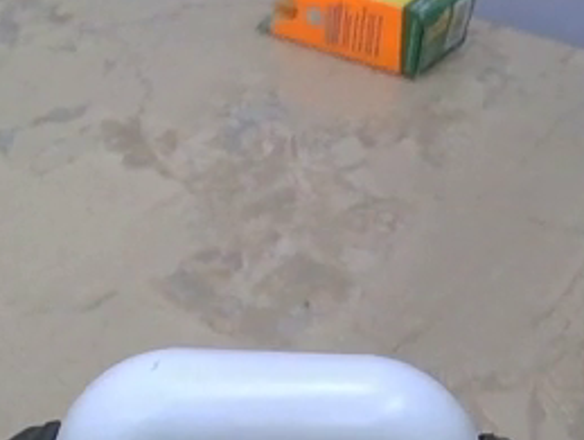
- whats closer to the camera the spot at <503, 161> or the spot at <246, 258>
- The spot at <246, 258>.
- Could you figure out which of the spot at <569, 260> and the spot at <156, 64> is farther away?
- The spot at <156, 64>.
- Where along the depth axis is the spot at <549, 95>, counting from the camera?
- ~599 mm.
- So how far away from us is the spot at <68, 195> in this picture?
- ~488 mm.
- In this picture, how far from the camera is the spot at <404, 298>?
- ~429 mm.
